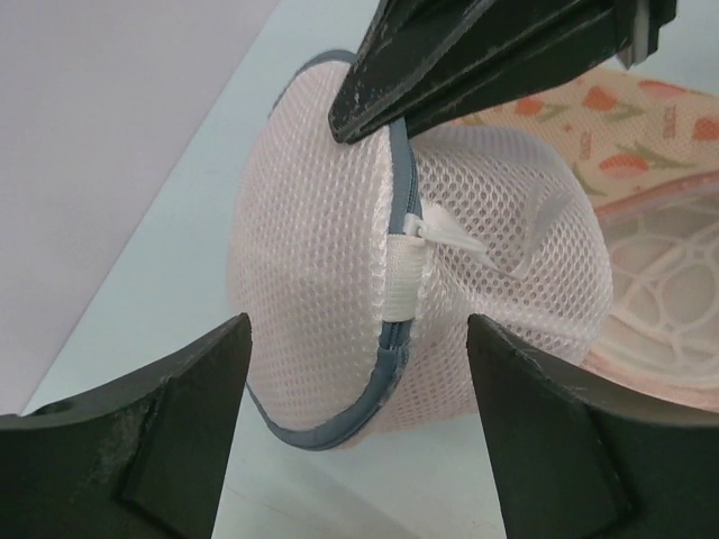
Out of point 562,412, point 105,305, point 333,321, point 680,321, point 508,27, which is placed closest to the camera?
point 562,412

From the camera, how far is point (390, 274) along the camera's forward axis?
135 mm

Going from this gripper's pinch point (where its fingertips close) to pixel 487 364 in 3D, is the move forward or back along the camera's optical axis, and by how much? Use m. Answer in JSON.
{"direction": "back", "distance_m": 0.024}

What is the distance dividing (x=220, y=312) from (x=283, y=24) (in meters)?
0.37

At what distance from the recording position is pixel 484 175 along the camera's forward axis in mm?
163

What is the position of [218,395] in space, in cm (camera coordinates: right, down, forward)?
(-3.8, 3.2, 11.4)

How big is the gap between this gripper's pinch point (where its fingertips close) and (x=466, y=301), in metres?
0.04

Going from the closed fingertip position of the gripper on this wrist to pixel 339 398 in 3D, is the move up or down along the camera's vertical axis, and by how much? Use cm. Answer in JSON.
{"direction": "down", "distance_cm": 2.6}

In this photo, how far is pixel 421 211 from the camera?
0.453 feet

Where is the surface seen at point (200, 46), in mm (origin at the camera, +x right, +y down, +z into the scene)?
(-185, -257, 493)

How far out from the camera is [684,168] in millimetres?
287

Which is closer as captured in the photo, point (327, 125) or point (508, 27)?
point (508, 27)

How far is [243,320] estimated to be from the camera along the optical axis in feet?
0.46

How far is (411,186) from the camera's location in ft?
0.45

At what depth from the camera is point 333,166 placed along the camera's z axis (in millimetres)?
151

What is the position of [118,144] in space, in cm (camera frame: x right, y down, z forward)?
(-25.3, -13.3, 44.9)

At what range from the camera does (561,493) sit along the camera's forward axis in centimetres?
8.0

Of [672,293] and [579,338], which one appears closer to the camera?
[579,338]

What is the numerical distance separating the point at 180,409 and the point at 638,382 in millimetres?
252

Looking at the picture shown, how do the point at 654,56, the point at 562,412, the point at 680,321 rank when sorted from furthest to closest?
the point at 654,56 > the point at 680,321 > the point at 562,412

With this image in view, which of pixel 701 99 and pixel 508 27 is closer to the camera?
pixel 508 27

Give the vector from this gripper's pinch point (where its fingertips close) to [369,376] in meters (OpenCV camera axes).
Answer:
(0.004, 0.016, -0.007)

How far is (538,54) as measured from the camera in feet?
0.42

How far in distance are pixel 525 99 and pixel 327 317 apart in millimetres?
286

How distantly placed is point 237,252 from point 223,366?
8.8 cm

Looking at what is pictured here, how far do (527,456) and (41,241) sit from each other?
47.5 cm

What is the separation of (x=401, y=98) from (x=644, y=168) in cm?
24.8
